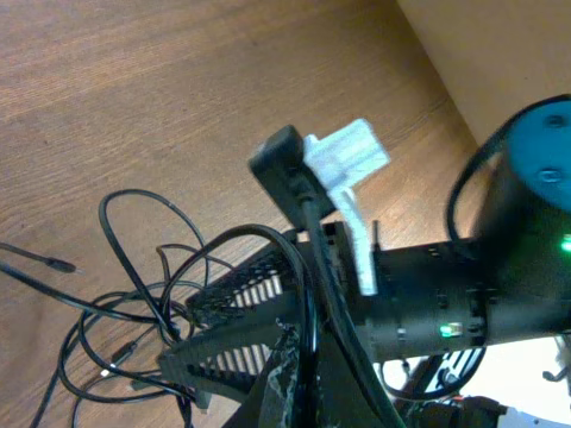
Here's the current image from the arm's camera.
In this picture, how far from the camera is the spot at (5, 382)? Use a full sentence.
From the viewpoint of this photo, the spot at (5, 382) is 36.2 cm away.
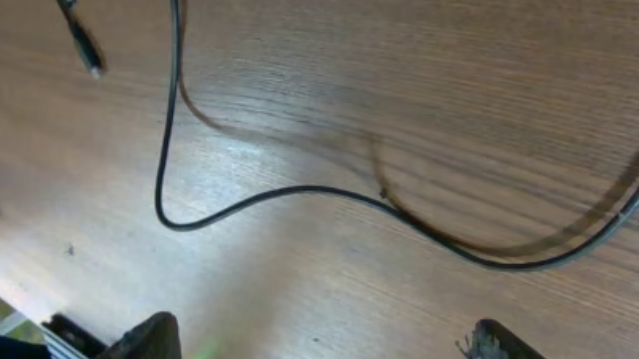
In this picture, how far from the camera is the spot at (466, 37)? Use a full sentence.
From the viewpoint of this photo, the spot at (466, 37) is 20.4 cm away.
